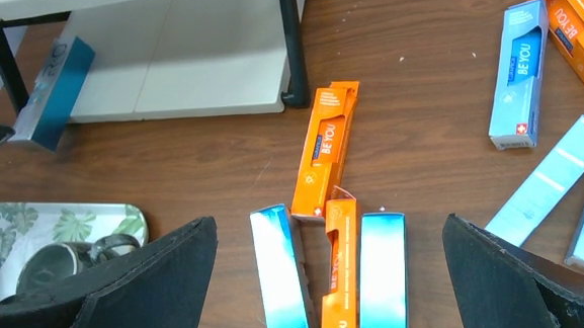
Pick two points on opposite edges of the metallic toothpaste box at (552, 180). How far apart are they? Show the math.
Real span ~ 3.2 cm
Endpoints: (537, 167), (566, 192)
Span in pixels = sqrt((566 - 537)**2 + (192 - 167)**2) = 38 px
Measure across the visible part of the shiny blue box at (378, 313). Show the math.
Real span ~ 4.1 cm
Endpoints: (359, 313), (407, 313)
Span in pixels = 407 - 359 = 48 px
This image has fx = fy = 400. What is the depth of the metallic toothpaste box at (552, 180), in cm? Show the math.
Depth = focal length * real span / span in pixels = 400 * 3.2 / 38 = 33.7 cm
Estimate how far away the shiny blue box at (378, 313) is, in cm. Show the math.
Depth = focal length * real span / span in pixels = 400 * 4.1 / 48 = 34.2 cm
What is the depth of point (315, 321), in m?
0.389
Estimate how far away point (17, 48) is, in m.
0.770
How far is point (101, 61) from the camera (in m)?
0.632
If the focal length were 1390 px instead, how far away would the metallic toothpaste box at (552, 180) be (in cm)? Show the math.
Depth = focal length * real span / span in pixels = 1390 * 3.2 / 38 = 117.1 cm
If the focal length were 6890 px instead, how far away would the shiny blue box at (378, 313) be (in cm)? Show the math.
Depth = focal length * real span / span in pixels = 6890 * 4.1 / 48 = 588.5 cm
